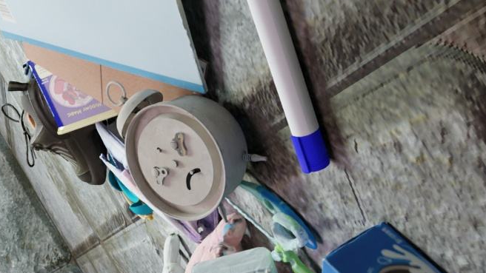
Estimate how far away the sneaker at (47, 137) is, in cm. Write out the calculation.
Edges: (8, 91), (106, 168)
Physical size parallel to the image plane ≈ 17.1 cm
Apparent size = sqrt((106 - 8)^2 + (168 - 91)^2) = 125 px
Focal length ≈ 680 px
Distance from the camera = focal length * physical size / apparent size = 680 * 17.1 / 125 = 93.0 cm
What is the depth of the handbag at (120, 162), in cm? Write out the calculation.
Edges: (95, 126), (213, 229)
Physical size parallel to the image plane ≈ 17.7 cm
Apparent size = sqrt((213 - 95)^2 + (229 - 126)^2) = 157 px
Distance from the camera = focal length * physical size / apparent size = 680 * 17.7 / 157 = 76.7 cm
